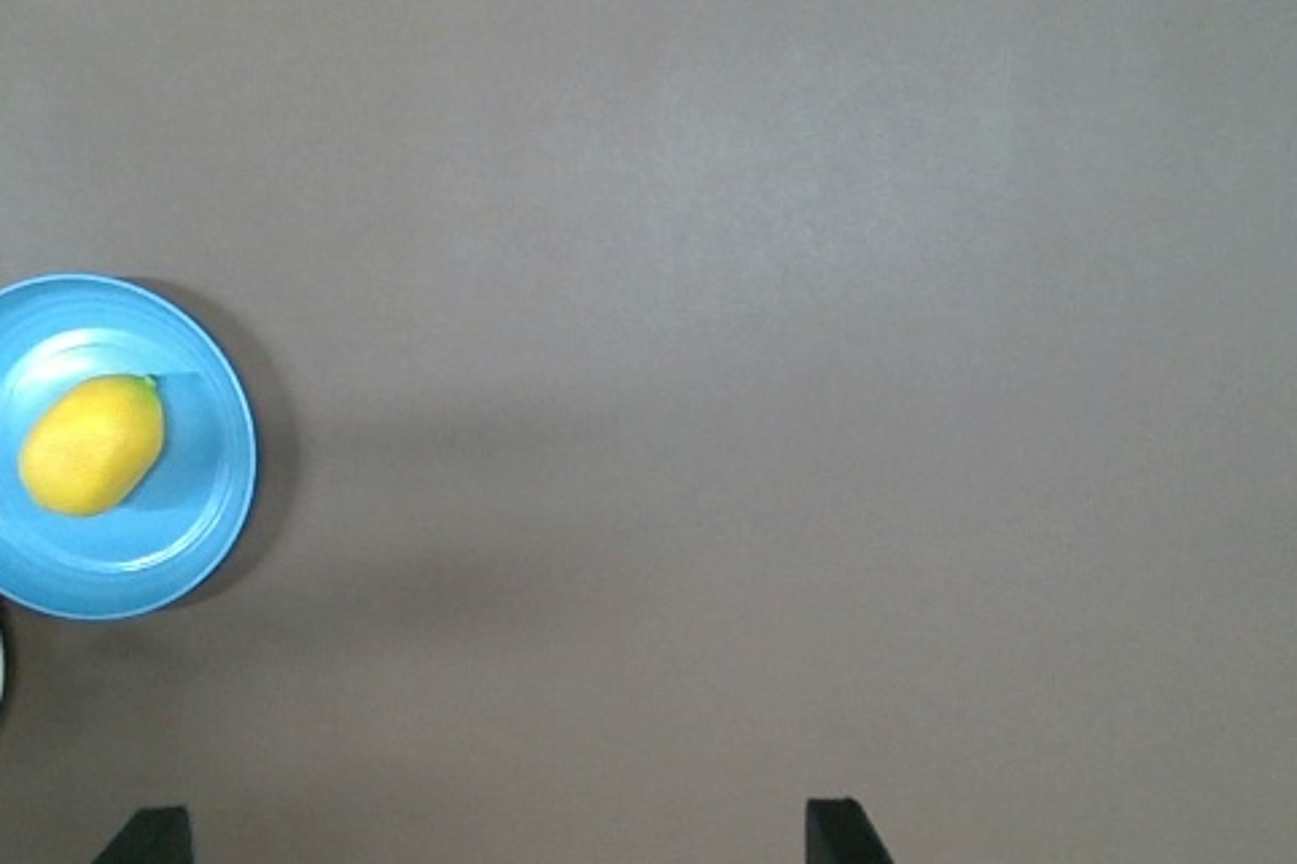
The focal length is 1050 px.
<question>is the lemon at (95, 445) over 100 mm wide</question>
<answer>no</answer>
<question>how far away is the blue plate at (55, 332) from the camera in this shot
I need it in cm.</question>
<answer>58.1 cm</answer>
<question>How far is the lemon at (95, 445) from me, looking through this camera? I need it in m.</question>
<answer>0.535 m</answer>
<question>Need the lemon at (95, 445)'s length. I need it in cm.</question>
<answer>8.6 cm</answer>
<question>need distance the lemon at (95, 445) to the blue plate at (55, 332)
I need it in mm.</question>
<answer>90 mm</answer>
